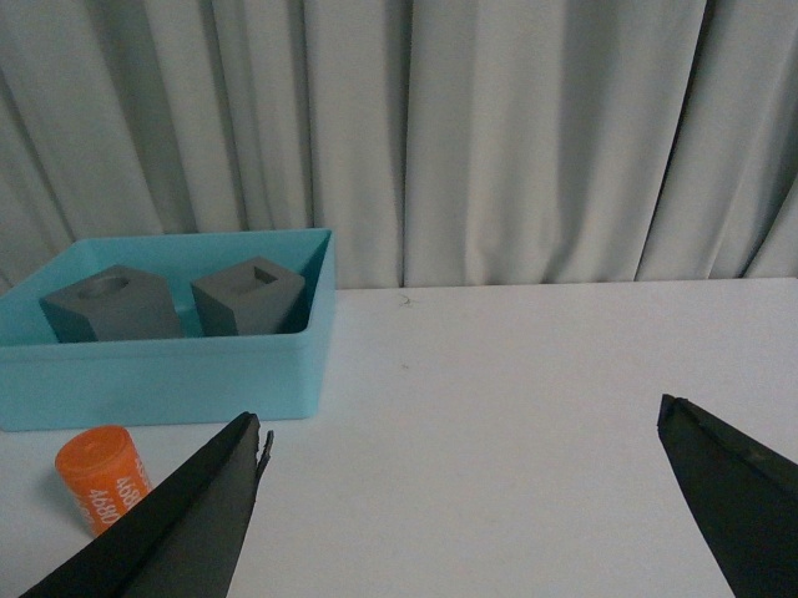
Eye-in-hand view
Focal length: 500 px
[request] What left/right and up/down correction puts the orange cylinder dead ahead of the jaws?
[reply] left by 20.7 cm and down by 18.8 cm
[request] Ignoring left-right and up-down, how far ahead of the fingers along the gripper's axis is the orange cylinder?
[reply] 15.3 cm
